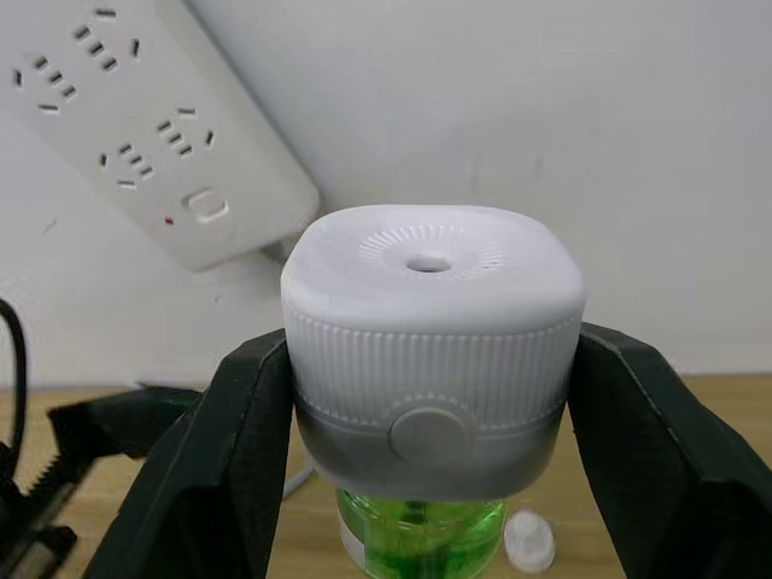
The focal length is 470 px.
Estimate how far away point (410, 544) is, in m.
0.099
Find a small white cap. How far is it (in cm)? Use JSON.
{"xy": [528, 542], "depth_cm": 26.0}
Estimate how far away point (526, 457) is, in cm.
8.3
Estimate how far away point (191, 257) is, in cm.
25.8
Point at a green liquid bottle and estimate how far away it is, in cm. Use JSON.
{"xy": [395, 539], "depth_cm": 9.9}
